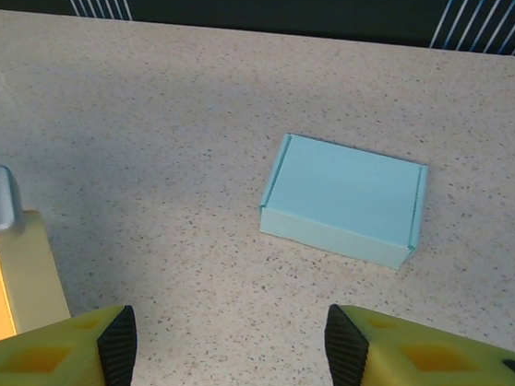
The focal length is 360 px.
How much farther forward along the tool axis is the light blue box at column 350, row 203 than the fingertips?
Approx. 0.253 meters

Can you see if the light blue box at column 350, row 203 is left of the fingertips? Yes or no?
No

